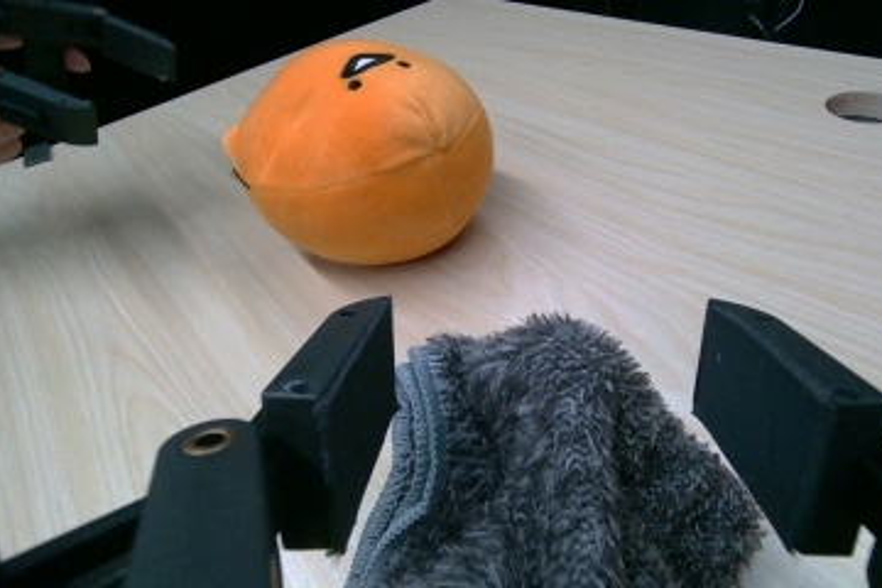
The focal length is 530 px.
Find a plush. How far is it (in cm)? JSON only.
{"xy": [358, 143], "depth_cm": 23.0}
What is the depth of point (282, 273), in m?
0.30
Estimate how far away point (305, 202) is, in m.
0.24
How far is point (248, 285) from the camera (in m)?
0.30
